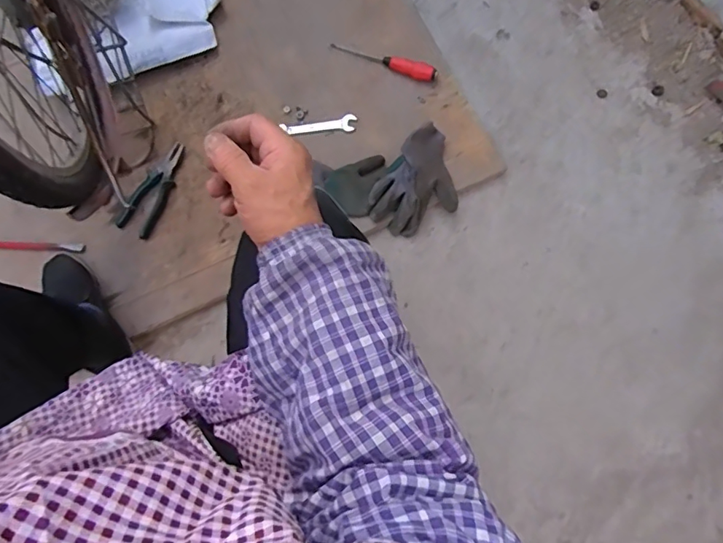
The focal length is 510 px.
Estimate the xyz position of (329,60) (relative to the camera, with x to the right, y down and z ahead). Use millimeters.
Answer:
(-67, -426, 1034)

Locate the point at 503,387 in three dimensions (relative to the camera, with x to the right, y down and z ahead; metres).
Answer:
(0.246, 0.200, 0.900)

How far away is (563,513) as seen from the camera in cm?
85.6

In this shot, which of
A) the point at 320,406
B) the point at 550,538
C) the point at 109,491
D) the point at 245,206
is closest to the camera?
the point at 109,491

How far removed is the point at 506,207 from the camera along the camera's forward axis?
967 mm

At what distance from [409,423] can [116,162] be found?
0.700 m

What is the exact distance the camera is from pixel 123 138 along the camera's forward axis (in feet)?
3.152

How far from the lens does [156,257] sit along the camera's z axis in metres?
0.945

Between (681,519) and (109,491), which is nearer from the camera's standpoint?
(109,491)

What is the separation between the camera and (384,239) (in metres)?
0.958

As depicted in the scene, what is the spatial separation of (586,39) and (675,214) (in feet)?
1.269

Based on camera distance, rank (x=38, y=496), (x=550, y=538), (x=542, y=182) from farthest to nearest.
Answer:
(x=542, y=182) → (x=550, y=538) → (x=38, y=496)

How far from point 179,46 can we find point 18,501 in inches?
39.80

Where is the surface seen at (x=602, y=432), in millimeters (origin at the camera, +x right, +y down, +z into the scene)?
(404, 270, 881)

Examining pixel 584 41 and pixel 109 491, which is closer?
pixel 109 491

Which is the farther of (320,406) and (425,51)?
(425,51)

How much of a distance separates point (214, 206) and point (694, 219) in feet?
2.869

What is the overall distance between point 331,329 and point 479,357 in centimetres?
61.8

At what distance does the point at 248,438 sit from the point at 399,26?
34.82 inches

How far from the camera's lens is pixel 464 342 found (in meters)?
0.922

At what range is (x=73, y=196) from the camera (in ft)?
2.100

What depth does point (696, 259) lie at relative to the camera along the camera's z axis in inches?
36.80

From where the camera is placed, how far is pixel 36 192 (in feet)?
1.875
